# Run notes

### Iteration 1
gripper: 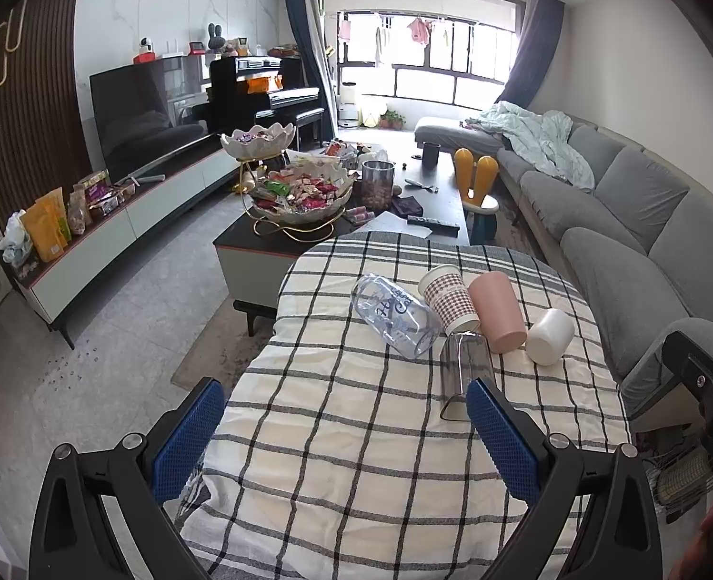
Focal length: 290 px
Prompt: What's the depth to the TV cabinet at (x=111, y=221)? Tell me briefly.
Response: Looks like 99.8 centimetres.


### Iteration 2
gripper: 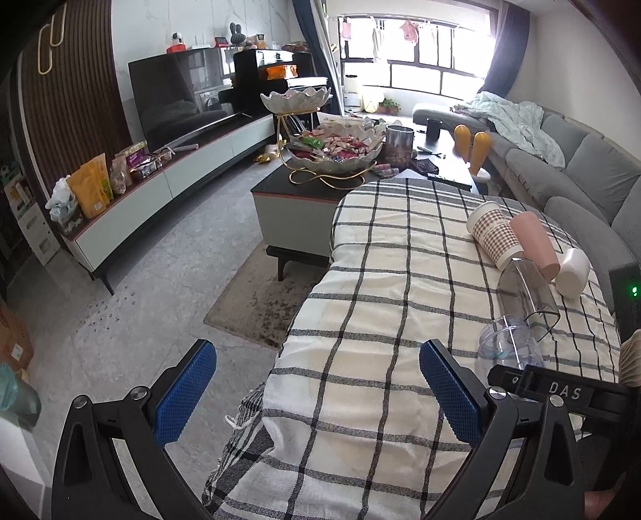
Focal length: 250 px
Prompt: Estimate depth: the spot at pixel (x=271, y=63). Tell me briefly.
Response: Maybe 181.1 centimetres.

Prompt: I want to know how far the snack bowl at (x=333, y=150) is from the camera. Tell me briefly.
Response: The camera is 64.0 centimetres from the snack bowl at (x=333, y=150).

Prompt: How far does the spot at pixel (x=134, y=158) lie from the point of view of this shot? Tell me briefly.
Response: Roughly 108.2 centimetres from the viewpoint.

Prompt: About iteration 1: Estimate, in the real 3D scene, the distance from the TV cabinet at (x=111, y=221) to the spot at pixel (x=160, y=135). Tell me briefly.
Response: Looks like 86.5 centimetres.

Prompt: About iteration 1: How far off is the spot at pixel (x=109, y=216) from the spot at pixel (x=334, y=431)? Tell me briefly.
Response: They're about 145.1 centimetres apart.

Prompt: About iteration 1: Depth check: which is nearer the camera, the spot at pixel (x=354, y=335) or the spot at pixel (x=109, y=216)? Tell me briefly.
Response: Should be the spot at pixel (x=354, y=335).

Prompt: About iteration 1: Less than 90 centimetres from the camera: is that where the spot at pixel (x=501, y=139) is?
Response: no

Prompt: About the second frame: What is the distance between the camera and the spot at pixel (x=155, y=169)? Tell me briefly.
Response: That's 109.8 centimetres.

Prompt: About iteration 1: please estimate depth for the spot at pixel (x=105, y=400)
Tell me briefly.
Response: I'd estimate 72.3 centimetres.

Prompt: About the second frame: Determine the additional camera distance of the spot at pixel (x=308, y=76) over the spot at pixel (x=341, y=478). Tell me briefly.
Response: It's 242.4 centimetres deeper.

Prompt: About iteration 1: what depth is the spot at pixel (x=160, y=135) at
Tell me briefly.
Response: About 144.2 centimetres.

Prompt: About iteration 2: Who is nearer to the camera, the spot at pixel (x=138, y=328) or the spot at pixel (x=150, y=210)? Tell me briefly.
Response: Looks like the spot at pixel (x=138, y=328).

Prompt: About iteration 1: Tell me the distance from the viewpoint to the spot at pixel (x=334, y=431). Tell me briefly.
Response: About 29.8 centimetres.

